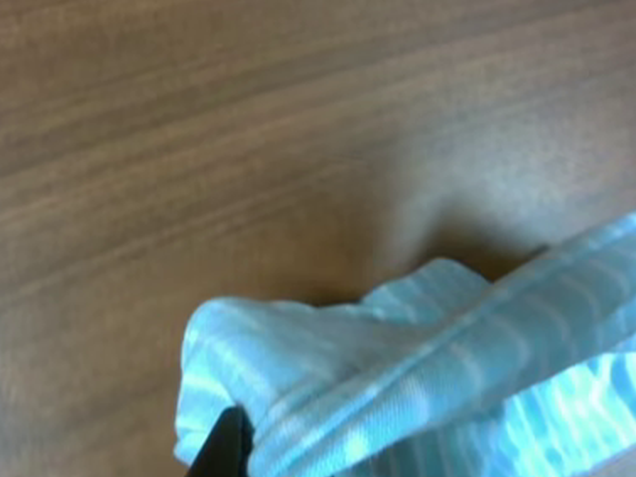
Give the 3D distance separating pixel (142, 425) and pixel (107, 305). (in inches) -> 1.9 inches.
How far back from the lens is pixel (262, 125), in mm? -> 241 millimeters.
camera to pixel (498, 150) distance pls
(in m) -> 0.279 meters.
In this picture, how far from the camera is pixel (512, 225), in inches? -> 10.7 inches.
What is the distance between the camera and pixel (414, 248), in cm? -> 25.3 centimeters.
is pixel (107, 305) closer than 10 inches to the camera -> Yes.
